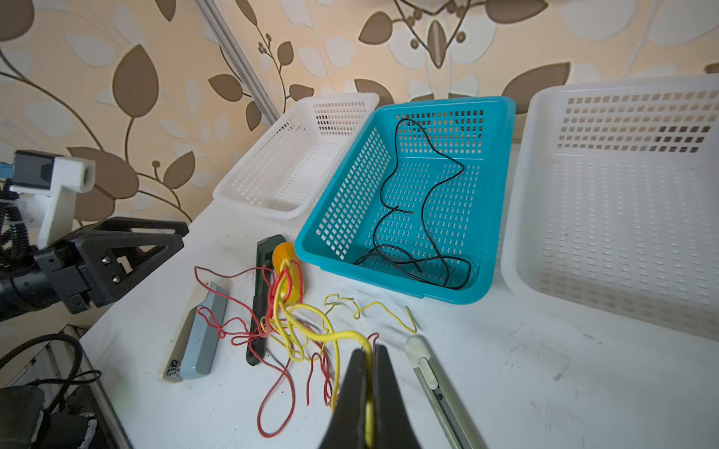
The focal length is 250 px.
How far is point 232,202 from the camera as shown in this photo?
481 millimetres

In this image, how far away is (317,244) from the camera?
38.8 centimetres

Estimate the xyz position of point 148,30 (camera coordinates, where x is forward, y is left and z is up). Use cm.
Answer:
(58.7, 51.5, 40.9)

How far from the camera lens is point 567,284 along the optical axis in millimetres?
318

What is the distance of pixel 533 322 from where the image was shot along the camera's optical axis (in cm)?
31.0

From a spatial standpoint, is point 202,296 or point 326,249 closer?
point 326,249

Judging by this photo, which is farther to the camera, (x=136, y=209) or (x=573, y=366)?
(x=136, y=209)

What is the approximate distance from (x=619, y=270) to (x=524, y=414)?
0.20 metres

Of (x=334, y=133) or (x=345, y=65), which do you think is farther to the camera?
(x=334, y=133)

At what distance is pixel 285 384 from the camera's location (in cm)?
35.6

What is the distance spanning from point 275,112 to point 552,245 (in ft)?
2.82

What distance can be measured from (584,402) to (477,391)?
0.330 feet

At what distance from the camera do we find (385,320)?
36.7 cm

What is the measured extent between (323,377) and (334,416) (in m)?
0.33

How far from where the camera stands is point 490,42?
1.408ft

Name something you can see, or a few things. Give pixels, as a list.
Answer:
- yellow cable [334, 333]

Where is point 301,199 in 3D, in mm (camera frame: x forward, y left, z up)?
(587, 157, 38)

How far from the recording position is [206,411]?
368mm
